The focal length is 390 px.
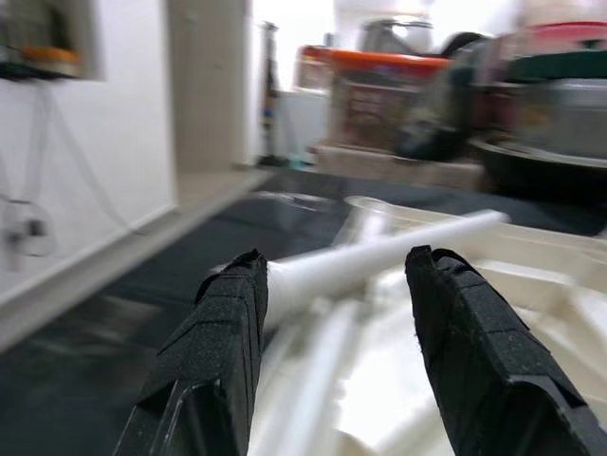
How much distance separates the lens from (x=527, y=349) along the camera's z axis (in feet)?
0.206

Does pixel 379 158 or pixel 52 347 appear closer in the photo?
pixel 52 347

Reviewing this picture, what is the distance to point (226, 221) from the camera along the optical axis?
54.0cm

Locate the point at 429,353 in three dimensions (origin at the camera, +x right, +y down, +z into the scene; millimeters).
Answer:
(29, 29, 86)

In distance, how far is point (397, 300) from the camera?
1.089ft

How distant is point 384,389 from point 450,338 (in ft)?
0.551

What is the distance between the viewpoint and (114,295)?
0.351 m

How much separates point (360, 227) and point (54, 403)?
1.098 ft

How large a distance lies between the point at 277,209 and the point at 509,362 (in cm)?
54.3

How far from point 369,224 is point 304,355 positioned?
0.795 feet

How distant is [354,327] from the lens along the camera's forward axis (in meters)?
0.277

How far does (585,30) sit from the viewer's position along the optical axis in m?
1.061

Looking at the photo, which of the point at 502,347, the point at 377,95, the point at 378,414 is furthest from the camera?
the point at 377,95

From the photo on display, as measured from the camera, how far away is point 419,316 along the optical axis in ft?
0.306

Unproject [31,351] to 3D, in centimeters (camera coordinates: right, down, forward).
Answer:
(-19.5, 9.0, 27.5)

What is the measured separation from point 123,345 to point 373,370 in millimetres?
188

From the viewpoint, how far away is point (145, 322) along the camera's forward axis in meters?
0.320

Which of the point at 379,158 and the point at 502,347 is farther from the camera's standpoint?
the point at 379,158

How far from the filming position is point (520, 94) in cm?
90.7

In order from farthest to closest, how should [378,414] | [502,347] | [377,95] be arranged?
[377,95] → [378,414] → [502,347]

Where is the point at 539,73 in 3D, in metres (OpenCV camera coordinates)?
(0.524, -0.335, 0.831)

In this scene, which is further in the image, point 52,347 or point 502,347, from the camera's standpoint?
point 52,347

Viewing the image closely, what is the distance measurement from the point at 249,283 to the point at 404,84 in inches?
44.42
